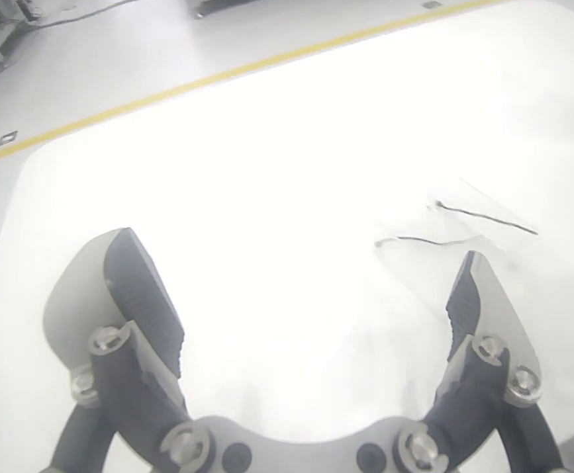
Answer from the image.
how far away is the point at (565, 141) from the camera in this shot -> approx. 13.1 inches
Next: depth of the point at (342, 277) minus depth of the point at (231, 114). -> approx. -7.7 inches
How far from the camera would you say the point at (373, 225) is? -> approx. 12.4 inches
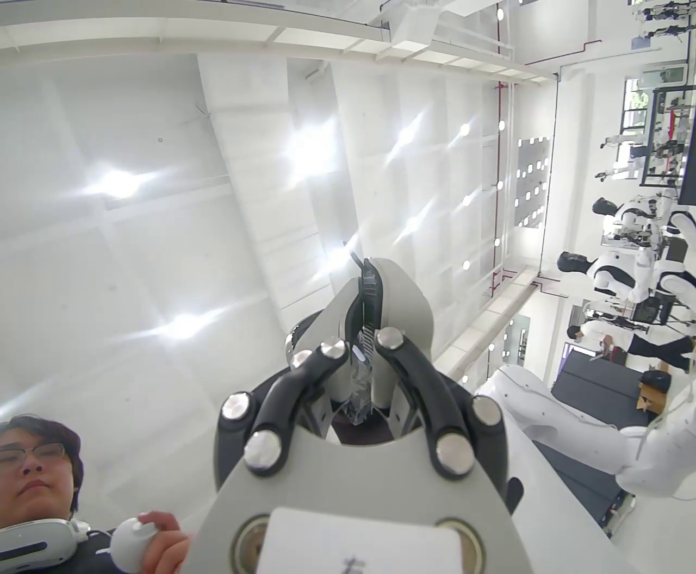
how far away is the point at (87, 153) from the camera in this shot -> approx. 125.6 inches
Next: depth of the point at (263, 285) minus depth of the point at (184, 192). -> approx. 39.5 inches
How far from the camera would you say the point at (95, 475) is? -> approx. 143.6 inches
